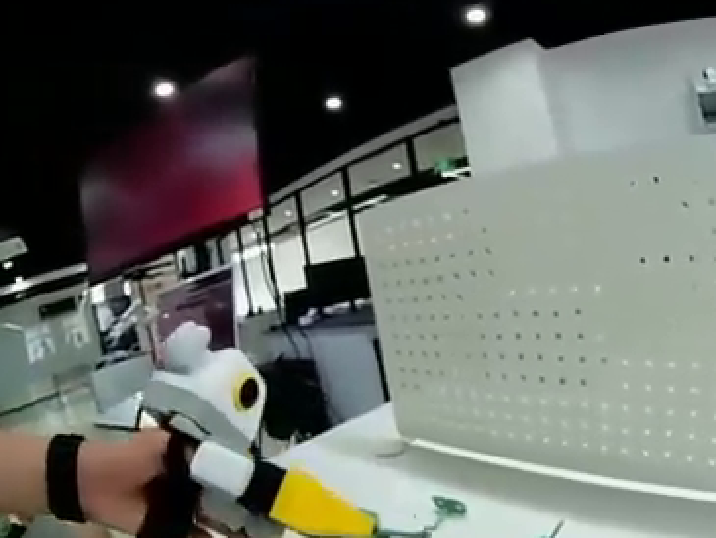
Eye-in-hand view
Would you say the point at (206, 387) sits under 20 in away from the camera?
Answer:
Yes
Tell me the distance from the viewpoint to the point at (664, 344).
Answer:
12.5 in
Checking: how far is the point at (395, 213) from my camera right now?
Answer:
22.7 in
Can you measure the point at (389, 160) to the point at (206, 387)?
Answer:
177.3 in
